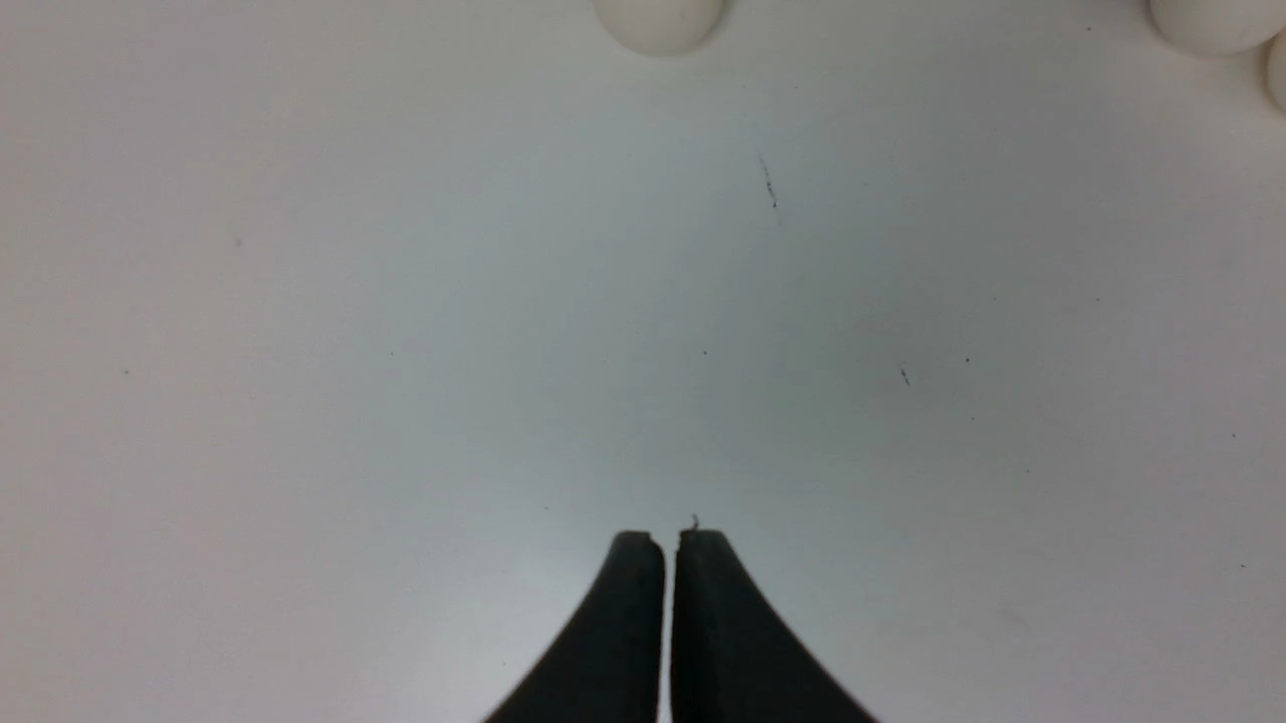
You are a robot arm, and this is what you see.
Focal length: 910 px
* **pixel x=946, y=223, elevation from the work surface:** 0.0 centimeters.
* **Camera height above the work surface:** 27.7 centimeters.
